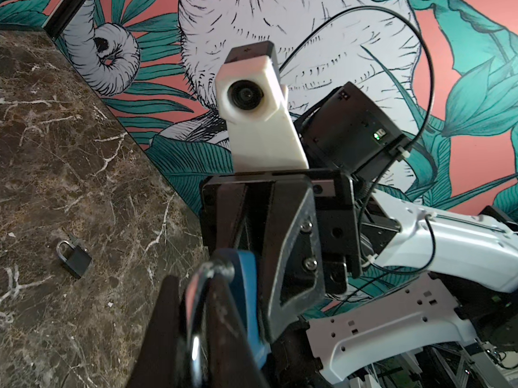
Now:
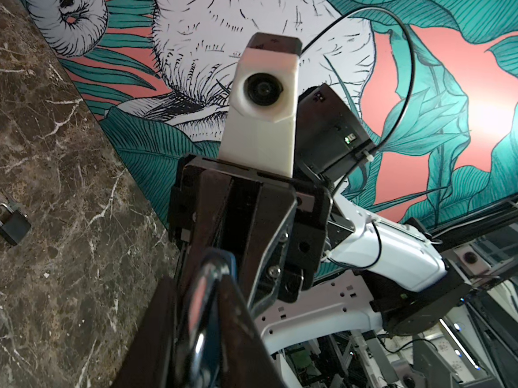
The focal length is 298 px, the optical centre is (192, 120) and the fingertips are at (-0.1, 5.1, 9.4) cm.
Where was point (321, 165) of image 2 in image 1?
[353, 165]
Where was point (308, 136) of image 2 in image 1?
[334, 136]
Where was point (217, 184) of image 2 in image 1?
[232, 194]
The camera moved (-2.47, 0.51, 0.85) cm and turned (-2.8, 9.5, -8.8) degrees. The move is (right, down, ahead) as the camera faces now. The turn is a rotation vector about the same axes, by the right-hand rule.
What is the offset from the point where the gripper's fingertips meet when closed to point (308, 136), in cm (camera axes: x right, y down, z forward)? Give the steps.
In image 1: (334, 136)
Lens distortion: small
Corrected for the turn = (334, 136) rotated by (2.8, -9.5, 8.8) degrees = (274, 137)
Disparity in x = 274 - 308 = -34 px
Pixels from centre = 274 - 192 = 82 px
Depth = (focal length * move right - pixels from centre * move ahead) / disparity = (298 * (-2.47) - 82 * 0.85) / (-34) = (-736.06 - 69.7) / (-34) = -805.76 / (-34) = 23.7 cm
Right of the camera = (x - centre x) * depth / focal length = (308 - 192) * 23.7 / 298 = 9.2 cm
Down from the camera = (y - centre y) * depth / focal length = (136 - 120) * 23.7 / 298 = 1.3 cm
From the fingertips = (right, down, depth) - fingertips = (9.2, 1.3, 23.7) - (-0.1, 5.1, 9.4) = (9.3, -3.8, 14.3) cm
Would closing now pinch that exact spot? no
